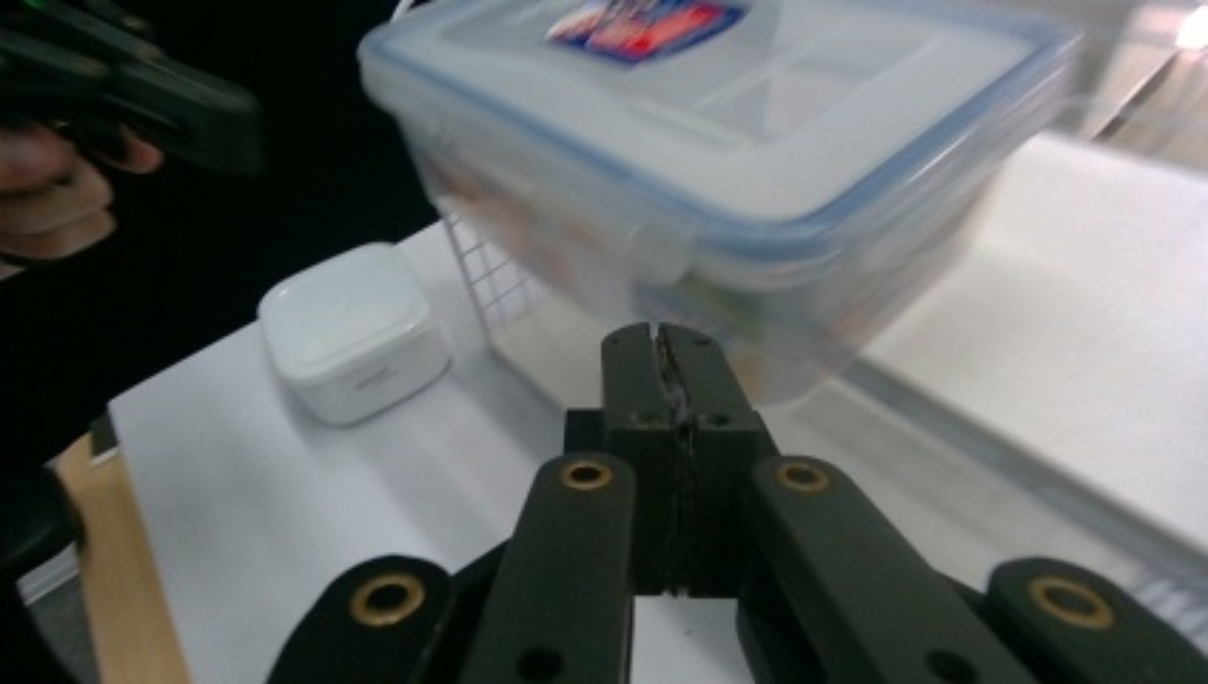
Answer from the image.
depth to the small white rounded case (centimeters):
43.1
the small white rounded case breadth (centimeters):
10.6
